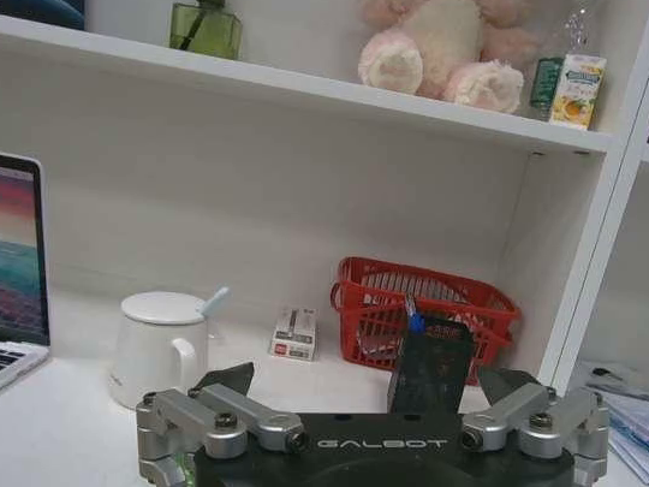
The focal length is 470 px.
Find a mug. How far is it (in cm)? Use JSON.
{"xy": [162, 330], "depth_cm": 41.9}
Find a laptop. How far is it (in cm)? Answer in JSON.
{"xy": [5, 272], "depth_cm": 45.6}
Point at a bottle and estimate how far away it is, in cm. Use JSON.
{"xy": [573, 37], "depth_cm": 52.8}
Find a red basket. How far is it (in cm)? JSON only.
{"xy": [368, 294], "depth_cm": 57.9}
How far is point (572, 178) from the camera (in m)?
0.549
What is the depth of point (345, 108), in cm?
57.4
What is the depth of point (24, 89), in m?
0.711
